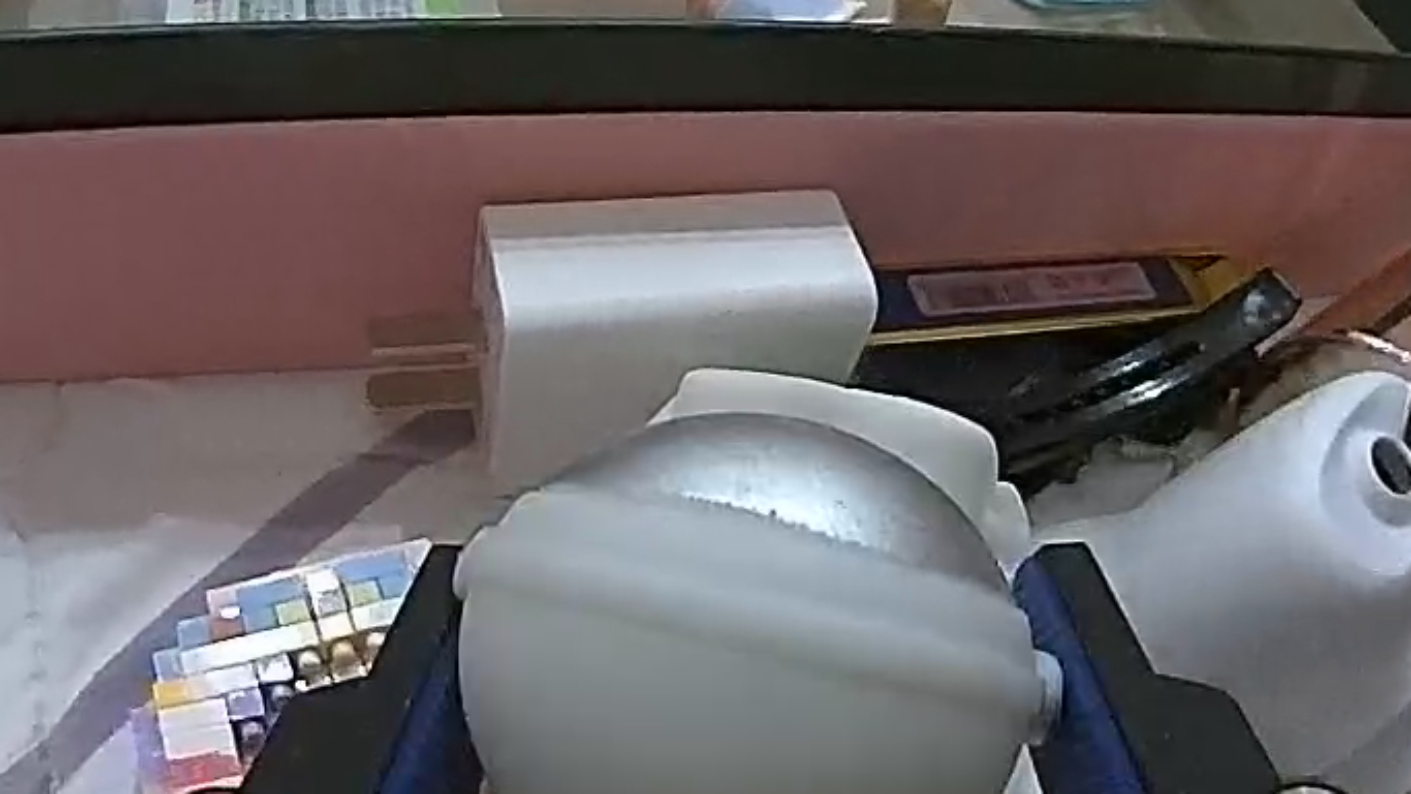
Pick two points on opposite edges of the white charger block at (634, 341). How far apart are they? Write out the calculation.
Real size ~ 5.0 cm
Edges: (481, 350), (871, 328)
Size in the image = sqrt((871 - 481)**2 + (350 - 328)**2) = 391 px
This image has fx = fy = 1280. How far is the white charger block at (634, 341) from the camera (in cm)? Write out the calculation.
Distance = focal length * real size / size in the image = 1280 * 5.0 / 391 = 16.4 cm
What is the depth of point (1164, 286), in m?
0.205
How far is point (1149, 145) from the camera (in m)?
0.191
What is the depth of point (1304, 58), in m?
0.190
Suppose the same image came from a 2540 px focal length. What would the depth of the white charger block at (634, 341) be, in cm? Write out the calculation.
Distance = focal length * real size / size in the image = 2540 * 5.0 / 391 = 32.5 cm
